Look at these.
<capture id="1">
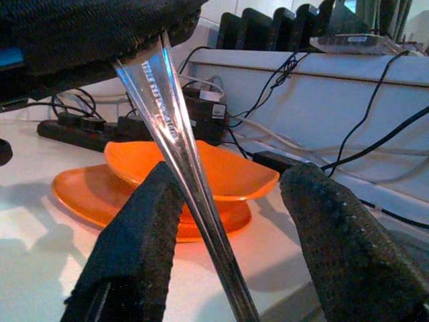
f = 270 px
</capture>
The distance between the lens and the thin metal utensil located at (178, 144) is 3.3 inches.
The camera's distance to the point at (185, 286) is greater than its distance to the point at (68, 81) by 5.1 inches.
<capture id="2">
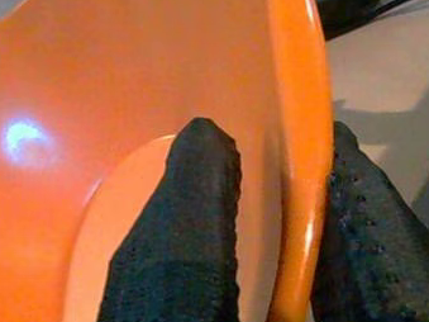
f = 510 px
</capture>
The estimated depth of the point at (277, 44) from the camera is 3.4 inches.
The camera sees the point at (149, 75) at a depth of 7.7 inches.
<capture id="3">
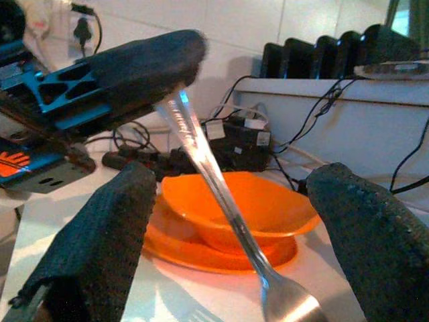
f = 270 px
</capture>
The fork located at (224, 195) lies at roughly 5.4 inches from the camera.
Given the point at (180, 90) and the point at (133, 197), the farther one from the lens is the point at (180, 90).
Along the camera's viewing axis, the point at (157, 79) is 5.2 inches out.
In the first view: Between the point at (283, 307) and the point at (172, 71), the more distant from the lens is the point at (283, 307).
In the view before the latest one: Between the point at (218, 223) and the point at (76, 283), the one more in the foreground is the point at (218, 223).
